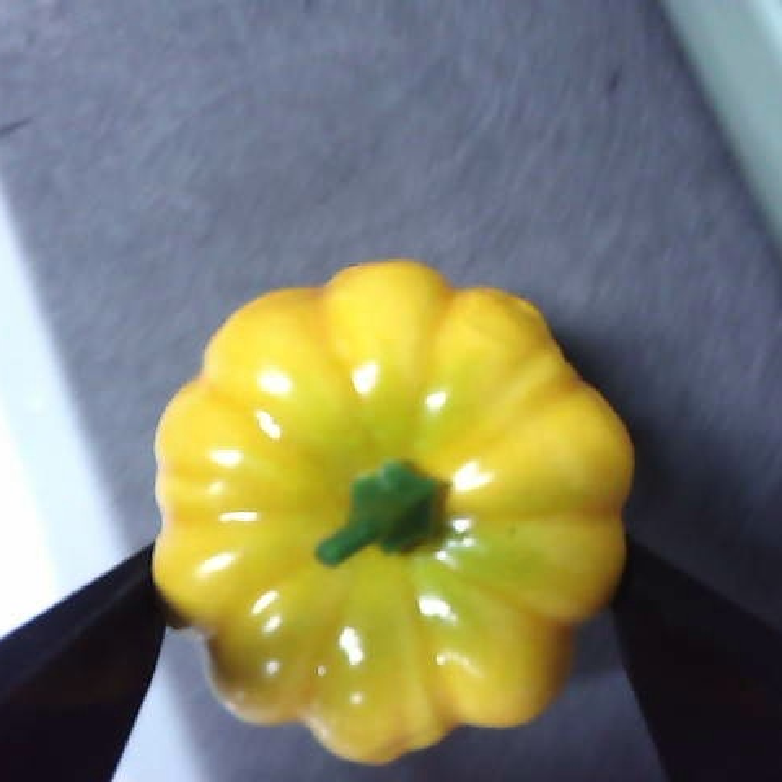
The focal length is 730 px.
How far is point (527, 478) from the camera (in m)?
0.095
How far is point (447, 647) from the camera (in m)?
0.094
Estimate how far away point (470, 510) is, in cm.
9.6
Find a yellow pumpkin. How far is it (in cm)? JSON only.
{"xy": [391, 489], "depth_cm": 9.3}
